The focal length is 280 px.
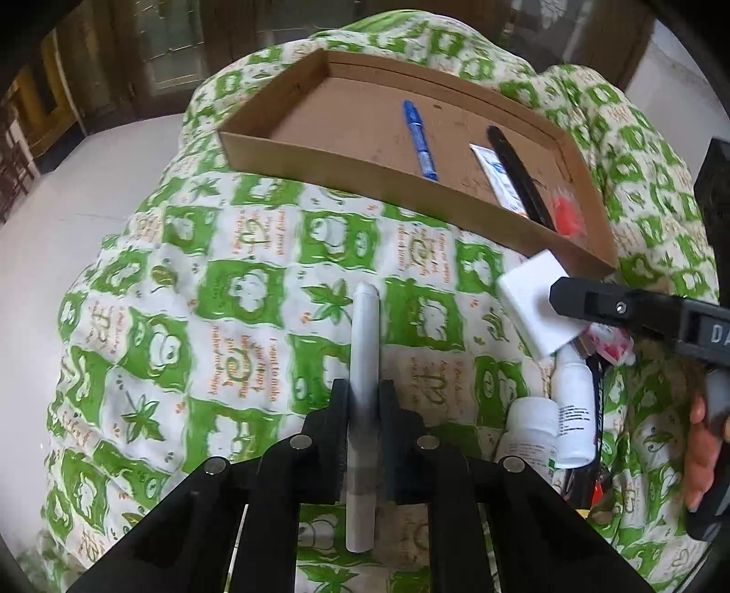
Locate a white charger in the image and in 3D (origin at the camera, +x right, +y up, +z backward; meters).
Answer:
(531,300), at (0.099, 0.008, -0.142)

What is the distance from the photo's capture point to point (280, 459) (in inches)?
2.76

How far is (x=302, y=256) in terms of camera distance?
0.476ft

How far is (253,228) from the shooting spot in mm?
146

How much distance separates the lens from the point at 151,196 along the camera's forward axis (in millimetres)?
160

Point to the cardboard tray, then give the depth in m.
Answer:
(365, 168), 0.145 m

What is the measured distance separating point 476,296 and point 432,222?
55 mm

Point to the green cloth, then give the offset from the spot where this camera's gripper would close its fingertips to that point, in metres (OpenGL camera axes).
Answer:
(227, 292), offset (-0.067, 0.046, 0.002)

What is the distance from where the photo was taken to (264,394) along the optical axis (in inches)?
4.52

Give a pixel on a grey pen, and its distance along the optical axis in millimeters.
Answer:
(363, 365), 122 millimeters

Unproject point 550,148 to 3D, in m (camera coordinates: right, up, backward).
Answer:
(0.234, 0.205, -0.241)

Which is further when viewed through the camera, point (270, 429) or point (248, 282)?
point (248, 282)

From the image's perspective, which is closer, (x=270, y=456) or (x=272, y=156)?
(x=270, y=456)

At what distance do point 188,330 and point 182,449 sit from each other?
57mm

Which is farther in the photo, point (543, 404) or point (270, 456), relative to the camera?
point (543, 404)

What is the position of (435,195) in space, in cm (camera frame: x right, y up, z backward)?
(4.4, 7.0, -15.1)

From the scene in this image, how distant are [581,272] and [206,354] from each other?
0.253 m

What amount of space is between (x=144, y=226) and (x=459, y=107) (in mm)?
330

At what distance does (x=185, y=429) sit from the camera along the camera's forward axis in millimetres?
101

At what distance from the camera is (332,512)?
0.099 meters

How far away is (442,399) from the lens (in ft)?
0.424
